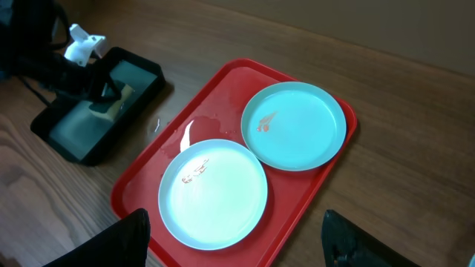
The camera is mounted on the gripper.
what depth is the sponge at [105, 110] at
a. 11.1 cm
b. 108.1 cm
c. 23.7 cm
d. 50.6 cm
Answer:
d
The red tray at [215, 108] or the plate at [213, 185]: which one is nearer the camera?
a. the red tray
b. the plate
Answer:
b
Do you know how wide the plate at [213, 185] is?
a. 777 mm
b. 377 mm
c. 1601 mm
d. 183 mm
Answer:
d
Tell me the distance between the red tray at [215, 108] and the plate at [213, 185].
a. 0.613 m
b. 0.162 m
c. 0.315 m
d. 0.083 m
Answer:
b
